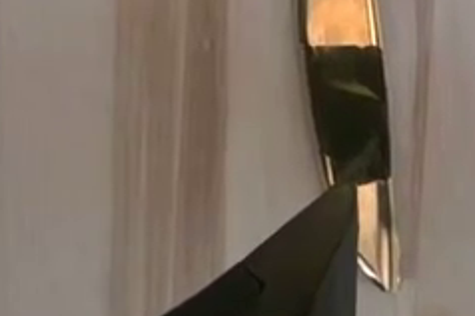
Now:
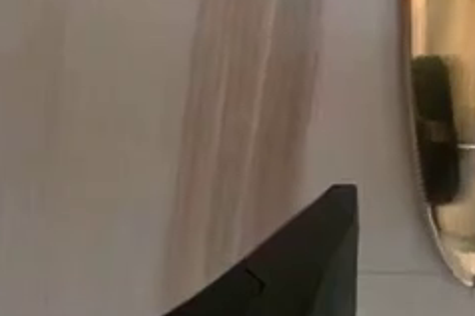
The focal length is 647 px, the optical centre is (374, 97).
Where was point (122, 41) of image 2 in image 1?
[49, 107]
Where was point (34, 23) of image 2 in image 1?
out of view
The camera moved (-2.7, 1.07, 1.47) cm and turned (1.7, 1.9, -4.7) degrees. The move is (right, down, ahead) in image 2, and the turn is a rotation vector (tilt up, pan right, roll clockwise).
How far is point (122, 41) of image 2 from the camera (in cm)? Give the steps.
Match in image 1: (49, 107)
Lens distortion: small
Corrected for the turn = (49, 107) rotated by (-1.7, -1.9, 4.7) degrees = (21, 98)
Parallax in x = 21 - 122 = -101 px
Pixels from centre = 21 - 374 = -353 px
Depth = (focal length × move right - pixels from centre × move ahead) / parallax = (647 × (-2.7) - (-353) × 1.47) / (-101) = (-1746.9 - (-518.91)) / (-101) = -1227.99 / (-101) = 12.2 cm
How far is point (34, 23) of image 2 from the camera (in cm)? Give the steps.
Match in image 1: out of view, so can't triangulate
Depth ≈ 11.5 cm
